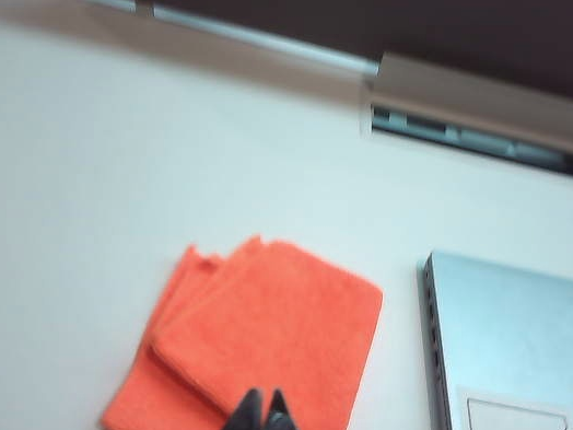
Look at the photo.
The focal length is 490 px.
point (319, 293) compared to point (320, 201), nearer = point (319, 293)
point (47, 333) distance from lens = 13.9 inches
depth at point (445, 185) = 21.9 inches
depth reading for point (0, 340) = 13.5 inches
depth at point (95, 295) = 14.9 inches
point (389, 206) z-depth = 20.2 inches
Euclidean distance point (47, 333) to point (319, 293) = 7.7 inches
